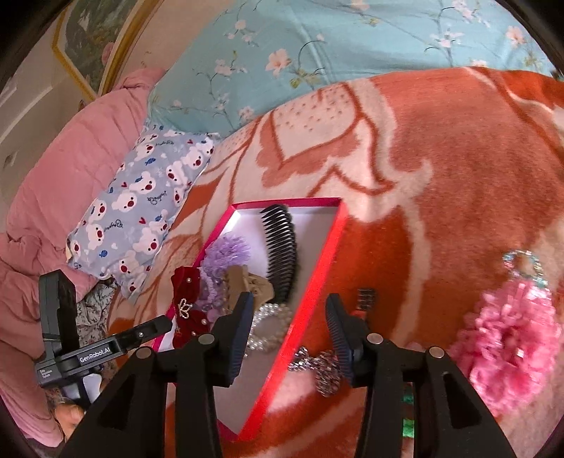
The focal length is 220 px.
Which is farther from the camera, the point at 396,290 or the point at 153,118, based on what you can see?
the point at 153,118

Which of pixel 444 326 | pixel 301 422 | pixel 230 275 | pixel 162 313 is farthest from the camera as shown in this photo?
pixel 162 313

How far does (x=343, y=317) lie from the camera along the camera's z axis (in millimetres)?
93

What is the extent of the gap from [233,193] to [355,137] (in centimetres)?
26.9

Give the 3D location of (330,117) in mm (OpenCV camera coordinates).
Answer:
(87, -244, 369)

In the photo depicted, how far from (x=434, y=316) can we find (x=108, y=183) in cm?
79.8

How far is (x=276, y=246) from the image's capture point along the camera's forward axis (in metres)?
0.275

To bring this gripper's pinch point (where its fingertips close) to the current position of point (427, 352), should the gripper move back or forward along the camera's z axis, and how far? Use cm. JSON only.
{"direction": "back", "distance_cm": 6.6}

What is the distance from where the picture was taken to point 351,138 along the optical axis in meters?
0.329

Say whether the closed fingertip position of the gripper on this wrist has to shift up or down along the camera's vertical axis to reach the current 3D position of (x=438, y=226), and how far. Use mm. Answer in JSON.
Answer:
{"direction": "up", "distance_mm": 52}

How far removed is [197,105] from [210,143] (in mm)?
137

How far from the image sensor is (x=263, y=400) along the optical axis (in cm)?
15.5

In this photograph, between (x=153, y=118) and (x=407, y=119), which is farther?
(x=153, y=118)

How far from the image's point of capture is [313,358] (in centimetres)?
18.9

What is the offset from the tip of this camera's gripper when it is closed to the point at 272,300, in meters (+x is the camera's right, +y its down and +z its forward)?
(-0.016, 0.027, 0.101)

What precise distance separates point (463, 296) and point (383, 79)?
1.213 ft

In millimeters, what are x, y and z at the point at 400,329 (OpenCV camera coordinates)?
(96, 73, 153)

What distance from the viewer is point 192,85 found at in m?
0.451

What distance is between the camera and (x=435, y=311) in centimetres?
13.9

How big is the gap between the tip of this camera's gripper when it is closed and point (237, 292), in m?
0.110

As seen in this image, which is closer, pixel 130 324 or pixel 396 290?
pixel 396 290

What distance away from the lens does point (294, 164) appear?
0.375 meters

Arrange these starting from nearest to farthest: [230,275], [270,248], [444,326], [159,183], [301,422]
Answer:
[444,326] → [301,422] → [230,275] → [270,248] → [159,183]

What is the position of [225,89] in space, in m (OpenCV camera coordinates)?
(-0.156, -0.394, 0.447)

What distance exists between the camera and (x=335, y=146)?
13.41 inches

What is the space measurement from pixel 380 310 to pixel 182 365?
172 millimetres

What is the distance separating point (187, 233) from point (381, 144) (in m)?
0.435
